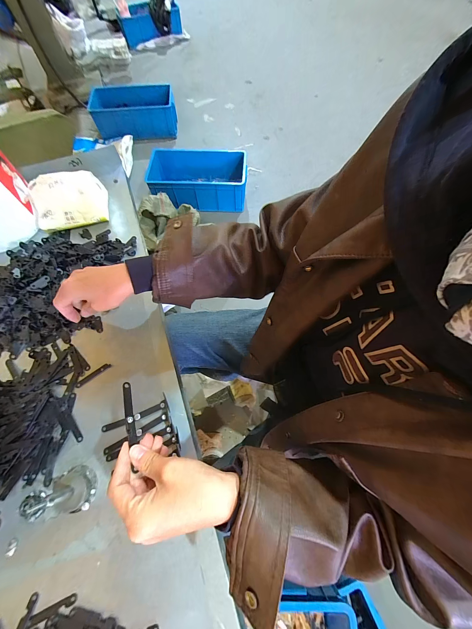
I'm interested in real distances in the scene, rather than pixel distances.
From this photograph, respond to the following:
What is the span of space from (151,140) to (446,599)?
2.478 m

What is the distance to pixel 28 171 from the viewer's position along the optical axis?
1.555 ft

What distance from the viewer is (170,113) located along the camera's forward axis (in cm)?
165.8

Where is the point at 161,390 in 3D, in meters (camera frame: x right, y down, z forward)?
(-0.106, 0.109, 0.339)

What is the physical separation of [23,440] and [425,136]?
514 millimetres

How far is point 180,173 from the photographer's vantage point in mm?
1610

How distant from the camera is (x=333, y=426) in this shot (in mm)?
220

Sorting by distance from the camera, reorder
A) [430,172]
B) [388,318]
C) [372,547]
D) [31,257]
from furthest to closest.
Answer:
[31,257] → [372,547] → [388,318] → [430,172]

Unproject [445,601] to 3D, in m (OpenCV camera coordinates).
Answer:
(0.171, 0.234, 0.193)

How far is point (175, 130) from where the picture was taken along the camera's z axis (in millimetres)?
1822

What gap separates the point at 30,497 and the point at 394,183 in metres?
0.496

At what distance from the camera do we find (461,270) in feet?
0.370

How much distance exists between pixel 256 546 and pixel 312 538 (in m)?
0.049

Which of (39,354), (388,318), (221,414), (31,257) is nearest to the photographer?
(388,318)

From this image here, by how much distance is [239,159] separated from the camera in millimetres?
1547

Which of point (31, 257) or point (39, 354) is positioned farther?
point (31, 257)

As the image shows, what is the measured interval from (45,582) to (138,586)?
10.7 cm

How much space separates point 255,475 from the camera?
0.211 meters

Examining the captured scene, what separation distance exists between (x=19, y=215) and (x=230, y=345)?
457 mm

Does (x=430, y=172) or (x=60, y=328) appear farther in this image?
(x=60, y=328)

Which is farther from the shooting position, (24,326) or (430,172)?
(24,326)

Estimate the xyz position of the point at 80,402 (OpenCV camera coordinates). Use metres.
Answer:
(-0.220, 0.125, 0.334)

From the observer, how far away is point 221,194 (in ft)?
4.756
